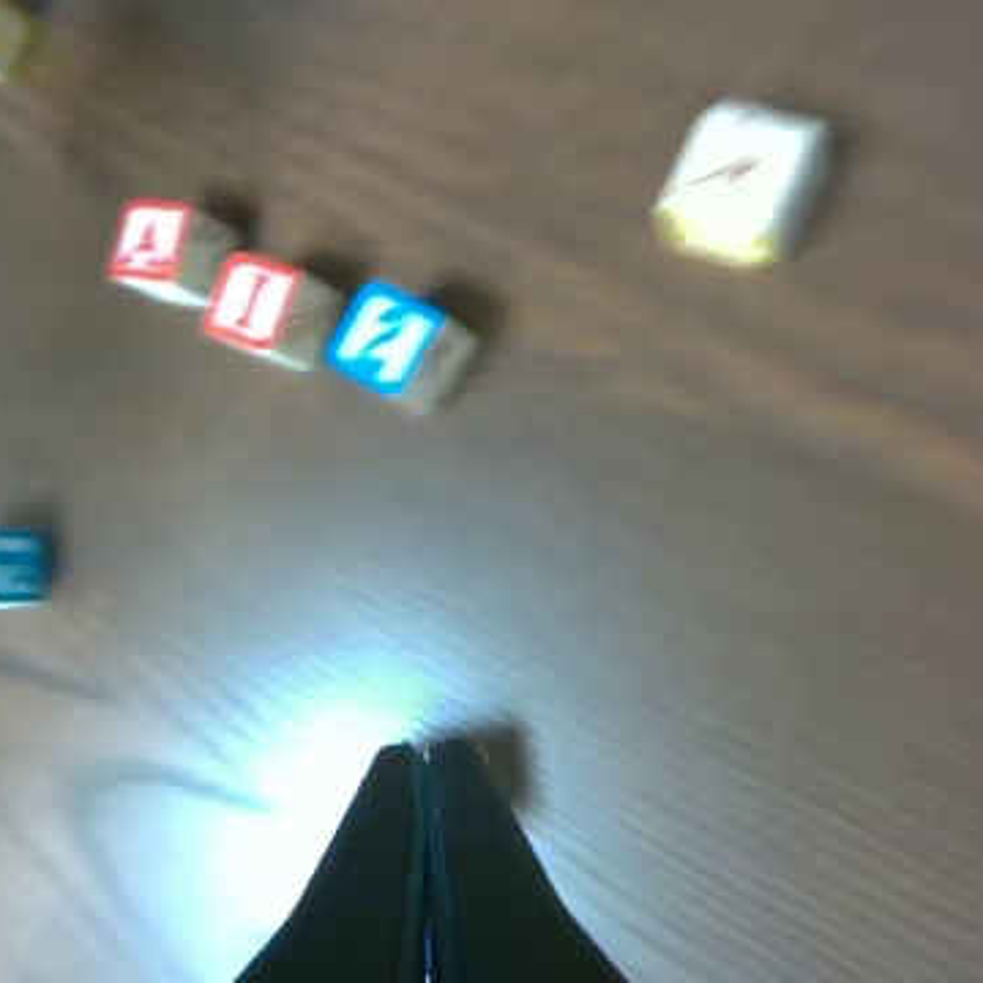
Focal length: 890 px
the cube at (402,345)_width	1.7 inches
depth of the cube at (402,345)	10.8 inches
